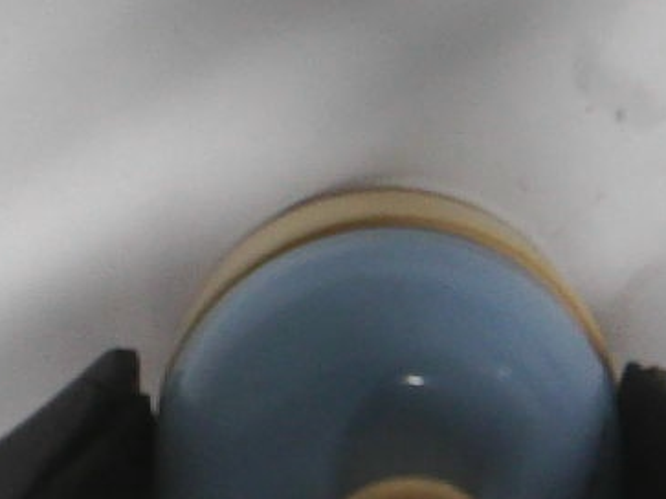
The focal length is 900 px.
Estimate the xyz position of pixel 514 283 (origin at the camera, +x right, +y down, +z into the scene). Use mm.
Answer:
(21, 4, 104)

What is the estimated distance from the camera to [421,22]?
0.417 feet

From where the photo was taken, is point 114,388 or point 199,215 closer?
point 114,388

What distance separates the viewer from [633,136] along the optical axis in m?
0.130

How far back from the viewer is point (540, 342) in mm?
100

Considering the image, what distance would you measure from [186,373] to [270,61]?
0.156ft

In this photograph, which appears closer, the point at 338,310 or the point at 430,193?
the point at 338,310

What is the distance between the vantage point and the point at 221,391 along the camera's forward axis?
0.328 ft

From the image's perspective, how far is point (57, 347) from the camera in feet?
0.450

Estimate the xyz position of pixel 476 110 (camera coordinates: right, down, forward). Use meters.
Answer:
(0.021, -0.020, 0.130)

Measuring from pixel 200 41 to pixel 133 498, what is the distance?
6.2 cm

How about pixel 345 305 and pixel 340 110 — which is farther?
pixel 340 110

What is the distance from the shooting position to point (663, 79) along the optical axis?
0.128m

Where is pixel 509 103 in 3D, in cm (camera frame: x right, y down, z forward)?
(2.6, -2.1, 12.9)

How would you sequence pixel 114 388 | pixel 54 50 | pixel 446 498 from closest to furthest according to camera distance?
1. pixel 446 498
2. pixel 114 388
3. pixel 54 50

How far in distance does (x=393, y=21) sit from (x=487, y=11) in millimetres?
13

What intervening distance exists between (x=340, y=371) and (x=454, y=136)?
0.160 feet

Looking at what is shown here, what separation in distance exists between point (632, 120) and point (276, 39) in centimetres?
5.3

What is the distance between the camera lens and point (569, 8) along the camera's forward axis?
0.415ft

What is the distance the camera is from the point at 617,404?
11.1cm

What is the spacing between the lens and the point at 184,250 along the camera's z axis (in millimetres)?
134

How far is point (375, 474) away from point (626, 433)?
35 millimetres

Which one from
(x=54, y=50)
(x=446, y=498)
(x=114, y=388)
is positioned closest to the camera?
(x=446, y=498)
